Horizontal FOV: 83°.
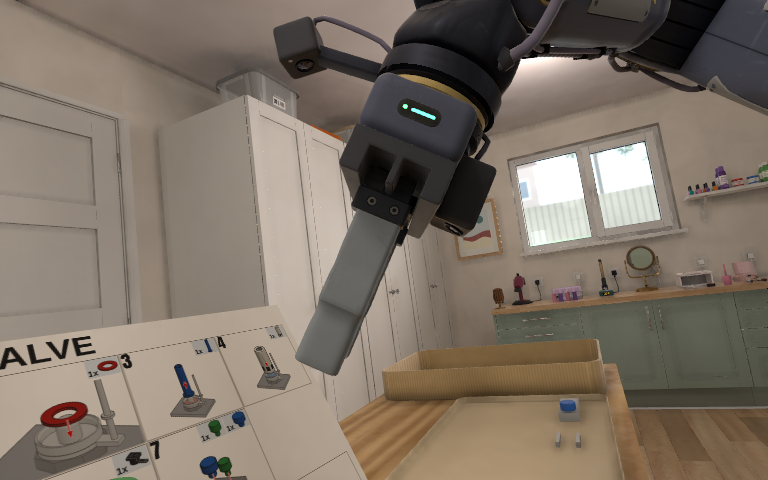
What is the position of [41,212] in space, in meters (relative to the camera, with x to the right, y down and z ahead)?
(-1.295, -0.104, 1.631)

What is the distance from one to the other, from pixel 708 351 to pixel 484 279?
66.90 inches

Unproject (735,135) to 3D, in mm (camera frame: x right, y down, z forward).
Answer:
(2634, -783, 3233)

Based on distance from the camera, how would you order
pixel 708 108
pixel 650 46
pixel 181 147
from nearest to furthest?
pixel 650 46 → pixel 181 147 → pixel 708 108

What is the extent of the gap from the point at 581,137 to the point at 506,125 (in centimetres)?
63.3

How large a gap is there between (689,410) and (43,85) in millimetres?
4006

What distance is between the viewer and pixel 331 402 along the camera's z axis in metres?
2.08

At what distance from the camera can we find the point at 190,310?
6.509 feet

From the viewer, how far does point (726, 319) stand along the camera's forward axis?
2.82m

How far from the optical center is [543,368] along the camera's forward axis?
0.90 meters

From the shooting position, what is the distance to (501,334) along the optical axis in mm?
3419

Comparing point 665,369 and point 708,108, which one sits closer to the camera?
point 665,369

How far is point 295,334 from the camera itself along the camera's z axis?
6.338 feet

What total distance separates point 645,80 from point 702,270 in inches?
57.19

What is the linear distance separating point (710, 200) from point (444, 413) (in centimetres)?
346.1

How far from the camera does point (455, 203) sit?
218 millimetres

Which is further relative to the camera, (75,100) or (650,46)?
(75,100)

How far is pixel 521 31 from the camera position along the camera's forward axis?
225mm

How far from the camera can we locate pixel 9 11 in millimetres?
1635

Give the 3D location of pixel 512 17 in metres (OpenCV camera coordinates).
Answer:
(0.065, -0.112, 0.217)

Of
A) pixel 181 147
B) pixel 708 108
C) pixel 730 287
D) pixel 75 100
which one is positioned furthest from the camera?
pixel 708 108

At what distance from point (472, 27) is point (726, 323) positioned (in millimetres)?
3466

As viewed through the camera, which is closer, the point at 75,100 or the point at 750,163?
the point at 75,100
